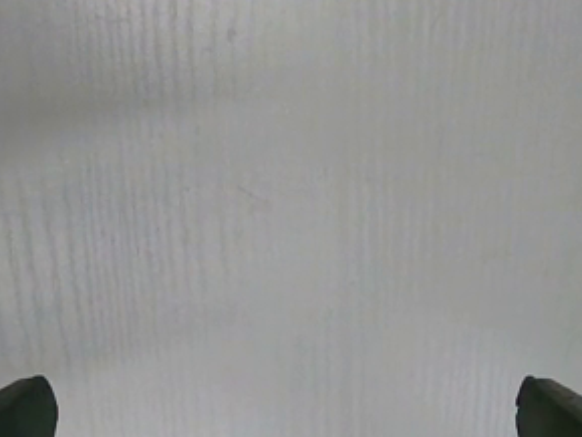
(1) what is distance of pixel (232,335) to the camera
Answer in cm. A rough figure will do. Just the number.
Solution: 23
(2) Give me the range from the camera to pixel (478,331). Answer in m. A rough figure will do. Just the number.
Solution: 0.27
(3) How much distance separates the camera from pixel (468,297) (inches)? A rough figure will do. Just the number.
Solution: 10
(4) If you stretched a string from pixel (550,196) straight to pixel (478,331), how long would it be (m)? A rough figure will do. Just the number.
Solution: 0.05
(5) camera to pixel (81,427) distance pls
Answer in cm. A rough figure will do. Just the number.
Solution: 22
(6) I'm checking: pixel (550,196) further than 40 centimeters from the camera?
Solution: no
